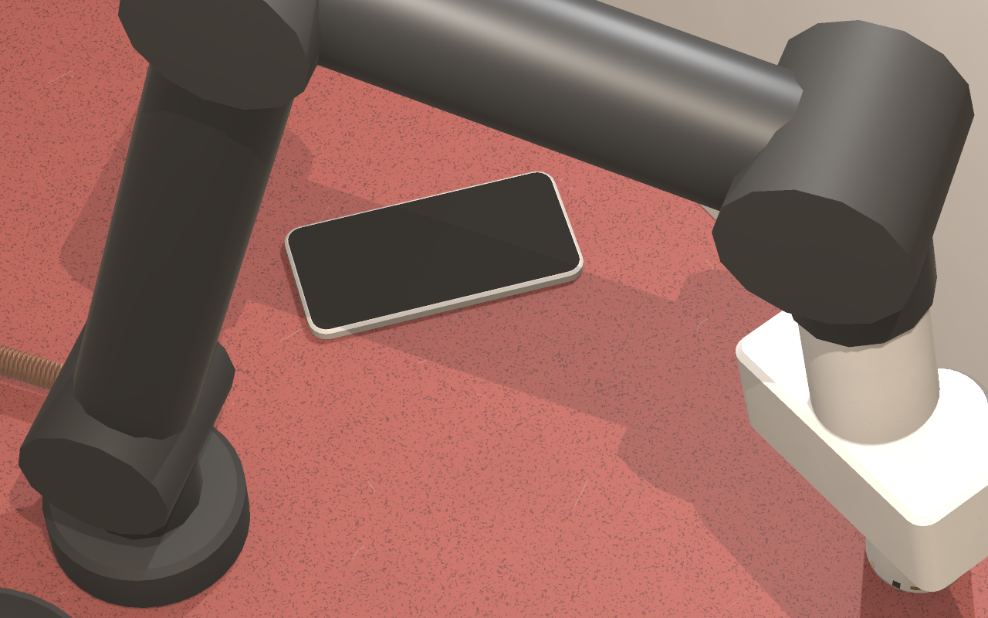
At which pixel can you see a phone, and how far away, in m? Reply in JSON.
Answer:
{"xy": [432, 255], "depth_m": 1.728}

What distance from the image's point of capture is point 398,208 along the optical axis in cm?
174.7

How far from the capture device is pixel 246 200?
1.345m

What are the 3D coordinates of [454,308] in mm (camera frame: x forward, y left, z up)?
(1715, 21, 0)

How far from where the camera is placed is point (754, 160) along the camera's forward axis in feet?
3.891

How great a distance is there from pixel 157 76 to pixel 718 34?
0.747 meters

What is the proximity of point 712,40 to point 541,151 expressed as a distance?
248mm

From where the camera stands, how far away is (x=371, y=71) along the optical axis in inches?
47.80

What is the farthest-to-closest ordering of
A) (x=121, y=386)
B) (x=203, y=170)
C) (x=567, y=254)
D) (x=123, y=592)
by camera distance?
(x=567, y=254) → (x=123, y=592) → (x=121, y=386) → (x=203, y=170)

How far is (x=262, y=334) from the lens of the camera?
1.710 meters

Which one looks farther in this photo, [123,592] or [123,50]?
[123,50]

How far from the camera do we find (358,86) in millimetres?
1808

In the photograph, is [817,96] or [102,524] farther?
[102,524]

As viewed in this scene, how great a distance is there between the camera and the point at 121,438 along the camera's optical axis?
151.1 cm

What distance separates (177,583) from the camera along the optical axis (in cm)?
159.7

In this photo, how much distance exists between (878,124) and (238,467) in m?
0.542

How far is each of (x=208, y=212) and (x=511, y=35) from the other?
202 mm

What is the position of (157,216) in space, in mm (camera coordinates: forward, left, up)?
(1350, 143, 39)
